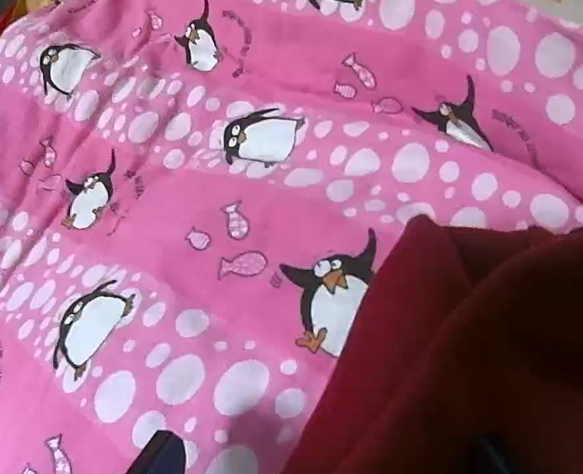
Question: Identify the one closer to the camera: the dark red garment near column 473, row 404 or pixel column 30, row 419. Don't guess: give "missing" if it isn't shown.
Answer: The dark red garment near column 473, row 404.

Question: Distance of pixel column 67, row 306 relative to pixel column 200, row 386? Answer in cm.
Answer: 10 cm.

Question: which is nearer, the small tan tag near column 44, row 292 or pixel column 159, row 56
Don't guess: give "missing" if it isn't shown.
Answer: missing

